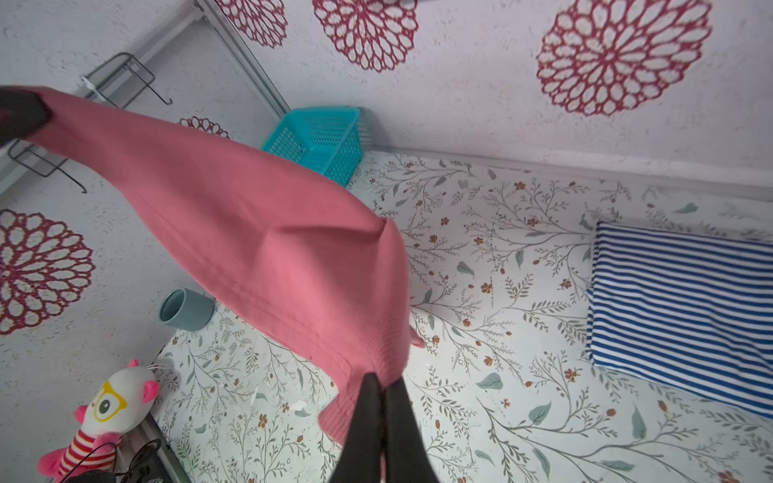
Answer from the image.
TCP to the striped cloth at (680, 319) along tool axis - 175 mm.
lateral correction for the striped cloth at (680, 319) - Right: 350 mm.
